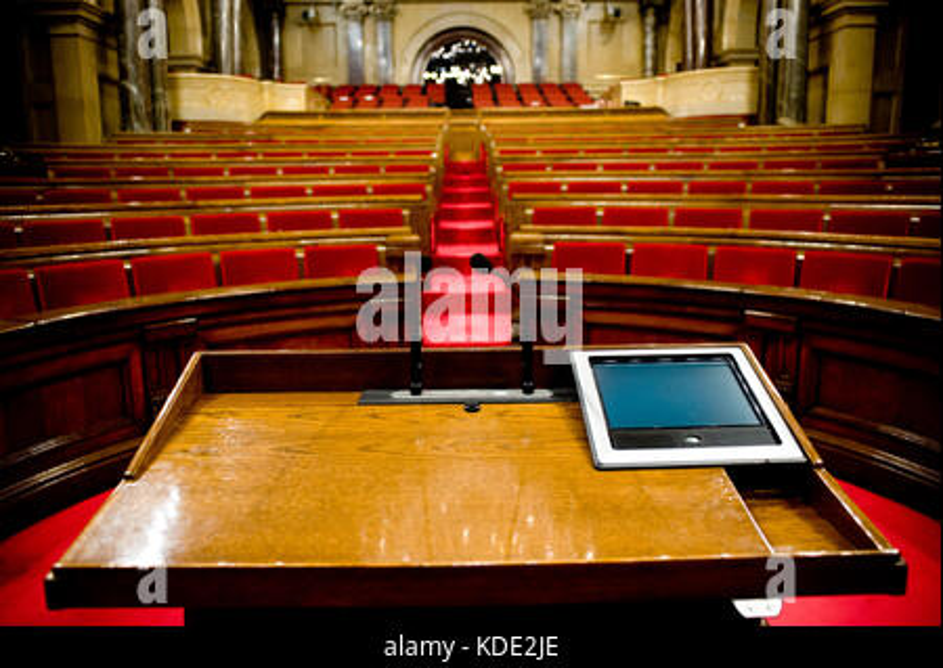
How far would I have to move to get from the spot at (x=145, y=361) to the red seat cushion at pixel (x=80, y=283) in a straight line? In feet, please. Round it. Leave out the unit.
=> 3
How much distance lies between the spot at (x=298, y=478) and the spot at (x=527, y=367), point to point? In feet, please. Round it. Leave out the unit.
=> 3
From where this photo was taken, how far away is the red seat cushion at pixel (x=80, y=283)? In feet, please. Round it. Leave out the unit.
=> 15
camera to the spot at (x=200, y=555) distance pls
In feet, please. Round it. Leave out the unit.
=> 6
I'm trying to figure out if the spot at (x=145, y=361) or the spot at (x=527, y=367) is closer to the camera. Which?
=> spot at (x=527, y=367)
I want to know how far the spot at (x=298, y=478) is from the camera. In feet, please. Round it. Leave out the unit.
=> 7
